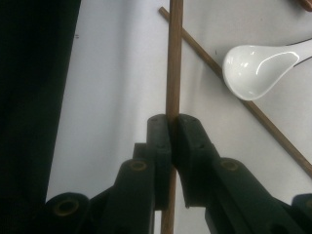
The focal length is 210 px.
Question: What's the camera's distance to point <82, 168>? Use centimetres.
Answer: 15.7 centimetres

Question: Give me the depth of the white ceramic spoon at <262, 62>. Use centimetres.
Answer: 16.7 centimetres

Question: distance from camera to point <86, 177>? Use centimetres.
Answer: 15.8 centimetres

Question: depth from camera for point <269, 31>
Use centimetres.
Answer: 18.0 centimetres

Question: What's the straight distance from point <82, 168> over to the white ceramic spoon at <262, 62>? Use centimetres.
Answer: 16.1 centimetres

